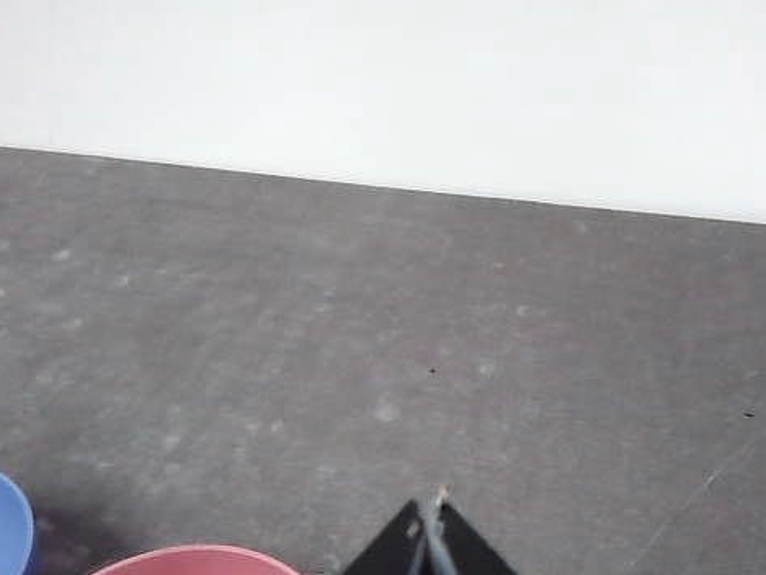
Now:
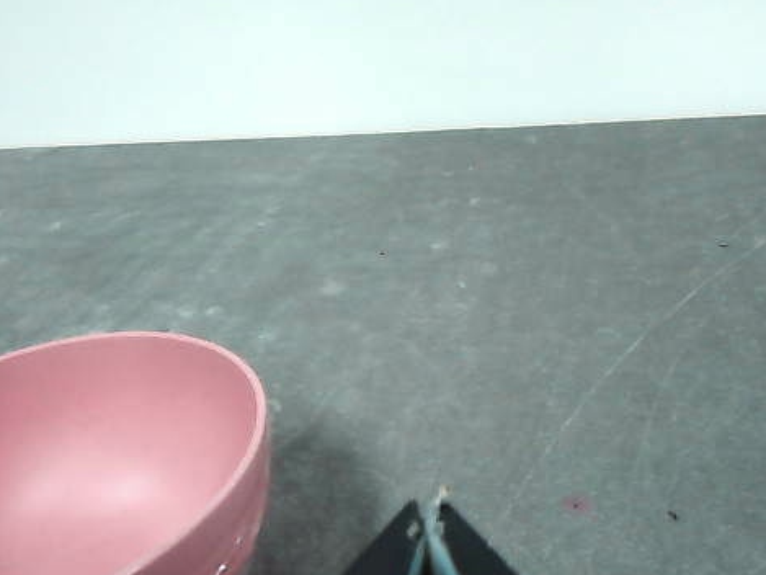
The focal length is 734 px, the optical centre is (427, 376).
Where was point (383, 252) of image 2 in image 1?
[433, 370]
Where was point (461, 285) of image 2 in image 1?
[505, 427]
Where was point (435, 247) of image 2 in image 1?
[483, 370]
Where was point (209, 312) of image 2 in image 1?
[273, 429]
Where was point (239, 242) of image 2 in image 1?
[299, 334]
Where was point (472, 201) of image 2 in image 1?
[520, 310]
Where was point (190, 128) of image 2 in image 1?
[249, 160]
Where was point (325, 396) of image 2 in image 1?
hidden
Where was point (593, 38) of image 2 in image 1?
[655, 135]
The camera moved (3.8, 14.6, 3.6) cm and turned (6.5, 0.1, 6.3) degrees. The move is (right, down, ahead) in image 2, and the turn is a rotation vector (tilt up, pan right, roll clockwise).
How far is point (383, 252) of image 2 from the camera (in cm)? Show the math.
In image 1: (433, 370)
Lens distortion: small
Corrected for the turn = (433, 370) rotated by (-6.5, -0.1, -6.3) degrees = (436, 453)
Parallax in y = 453 - 252 = 201 px
Pixels from centre = 453 - 376 = 77 px
Depth = (focal length × move down - pixels from centre × move ahead) / parallax = (734 × 14.6 - 77 × 3.6) / 201 = (10716.4 - 277.2) / 201 = 10439.2 / 201 = 51.9 cm
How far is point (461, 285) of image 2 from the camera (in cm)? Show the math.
In image 1: (505, 427)
Lens distortion: small
Corrected for the turn = (505, 427) rotated by (-6.5, -0.1, -6.3) degrees = (515, 503)
Parallax in y = 503 - 285 = 218 px
Pixels from centre = 503 - 376 = 127 px
Depth = (focal length × move down - pixels from centre × move ahead) / parallax = (734 × 14.6 - 127 × 3.6) / 218 = (10716.4 - 457.2) / 218 = 10259.2 / 218 = 47.1 cm
